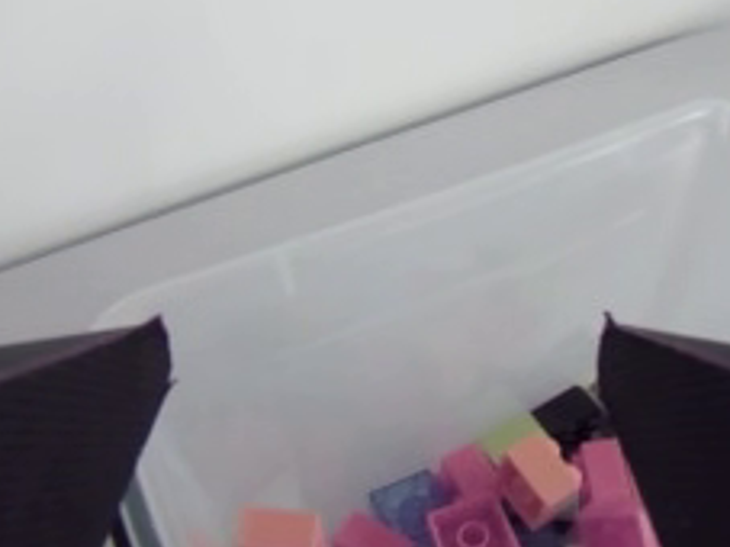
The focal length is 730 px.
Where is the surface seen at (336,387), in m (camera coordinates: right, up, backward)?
(-0.011, -0.043, -0.274)

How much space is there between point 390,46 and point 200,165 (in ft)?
0.533

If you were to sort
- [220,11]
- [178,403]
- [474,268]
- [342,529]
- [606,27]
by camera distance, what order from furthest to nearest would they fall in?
[606,27] → [220,11] → [342,529] → [474,268] → [178,403]

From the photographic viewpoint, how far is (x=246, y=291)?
22.6 centimetres

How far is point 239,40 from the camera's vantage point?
445 millimetres

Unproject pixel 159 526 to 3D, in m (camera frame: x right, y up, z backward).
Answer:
(-0.054, -0.069, -0.183)

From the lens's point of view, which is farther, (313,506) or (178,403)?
(313,506)

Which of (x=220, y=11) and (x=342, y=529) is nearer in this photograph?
(x=342, y=529)

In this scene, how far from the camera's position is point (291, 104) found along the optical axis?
1.649ft

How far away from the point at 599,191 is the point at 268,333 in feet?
0.456

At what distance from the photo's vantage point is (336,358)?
26.4cm

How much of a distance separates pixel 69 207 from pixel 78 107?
0.079 meters

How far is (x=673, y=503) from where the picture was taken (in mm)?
88

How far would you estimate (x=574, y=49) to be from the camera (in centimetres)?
61.8

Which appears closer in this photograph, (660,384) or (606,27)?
(660,384)

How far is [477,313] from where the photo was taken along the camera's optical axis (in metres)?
0.286

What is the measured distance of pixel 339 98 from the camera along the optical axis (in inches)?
20.53

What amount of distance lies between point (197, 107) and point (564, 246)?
28.0 centimetres

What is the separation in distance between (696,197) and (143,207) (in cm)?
36.4

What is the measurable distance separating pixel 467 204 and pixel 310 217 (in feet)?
0.846

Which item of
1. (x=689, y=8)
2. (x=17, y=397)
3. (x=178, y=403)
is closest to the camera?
(x=17, y=397)

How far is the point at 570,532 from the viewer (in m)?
0.316

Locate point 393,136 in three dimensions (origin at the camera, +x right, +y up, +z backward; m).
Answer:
(0.022, 0.105, -0.554)
